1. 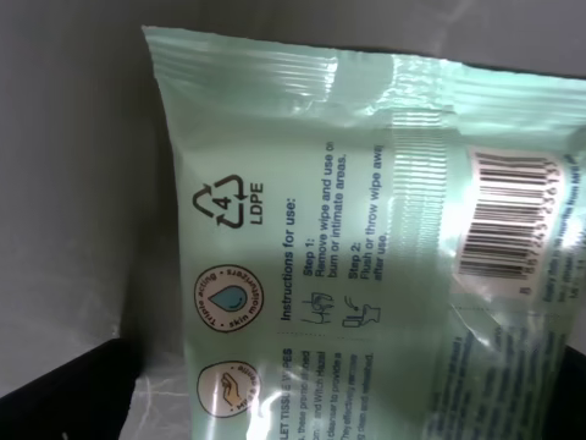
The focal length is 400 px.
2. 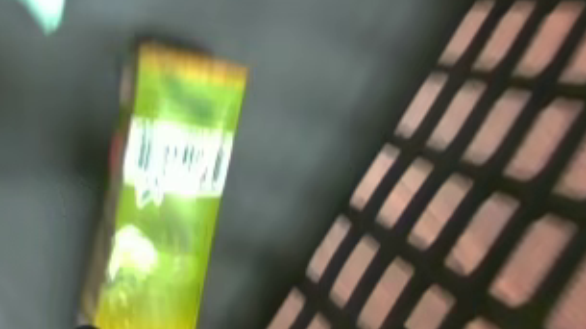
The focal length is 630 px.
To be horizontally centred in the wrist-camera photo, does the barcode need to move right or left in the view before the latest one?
left
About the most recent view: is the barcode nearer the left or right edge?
left
